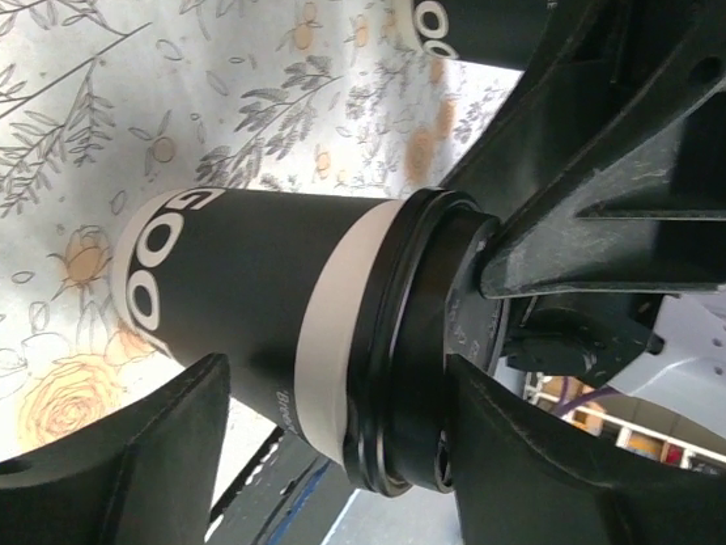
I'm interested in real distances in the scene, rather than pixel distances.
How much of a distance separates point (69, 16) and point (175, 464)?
0.138 meters

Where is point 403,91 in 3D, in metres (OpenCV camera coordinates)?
(0.024, -0.107, 0.336)

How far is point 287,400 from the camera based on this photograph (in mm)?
151

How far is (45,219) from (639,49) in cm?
20.0

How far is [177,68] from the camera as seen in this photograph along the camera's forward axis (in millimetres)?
198

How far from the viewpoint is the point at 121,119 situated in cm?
18.4

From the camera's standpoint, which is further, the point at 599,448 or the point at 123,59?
the point at 123,59

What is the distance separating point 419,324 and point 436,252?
2.0cm

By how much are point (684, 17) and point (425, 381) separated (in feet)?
0.459

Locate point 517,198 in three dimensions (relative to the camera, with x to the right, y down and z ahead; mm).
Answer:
(55, -26, 205)

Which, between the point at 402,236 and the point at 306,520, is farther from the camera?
the point at 306,520

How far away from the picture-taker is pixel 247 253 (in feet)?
0.531

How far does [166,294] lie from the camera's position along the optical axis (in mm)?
176

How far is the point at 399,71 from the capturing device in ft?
1.073

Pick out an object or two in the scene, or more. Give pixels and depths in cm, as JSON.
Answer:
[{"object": "cup", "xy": [246, 283], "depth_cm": 15.8}]

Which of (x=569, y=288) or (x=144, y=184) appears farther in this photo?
(x=144, y=184)

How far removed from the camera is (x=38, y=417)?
0.597 feet

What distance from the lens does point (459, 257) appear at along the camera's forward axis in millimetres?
141
